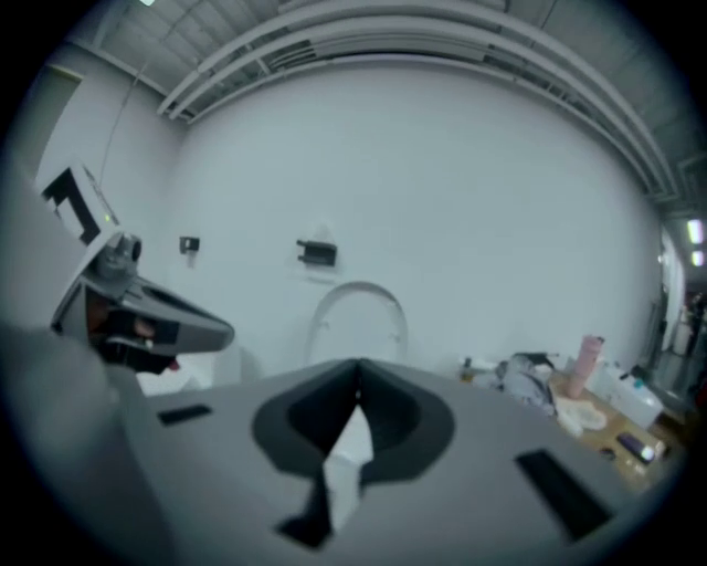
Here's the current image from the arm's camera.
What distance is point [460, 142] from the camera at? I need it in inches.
~25.2 in

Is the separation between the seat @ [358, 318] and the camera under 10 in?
no

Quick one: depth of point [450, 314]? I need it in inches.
~27.3 in

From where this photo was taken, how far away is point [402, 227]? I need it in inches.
~28.3 in

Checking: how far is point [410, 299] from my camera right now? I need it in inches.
~28.5 in

